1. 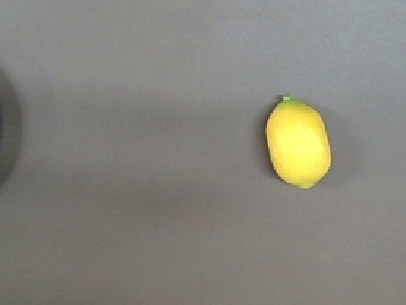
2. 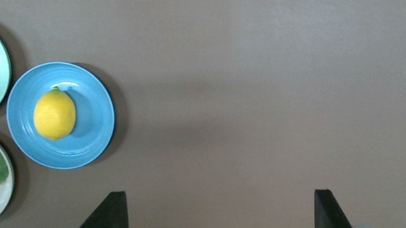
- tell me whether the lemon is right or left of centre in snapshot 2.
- Left.
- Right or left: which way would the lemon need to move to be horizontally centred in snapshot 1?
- Left.
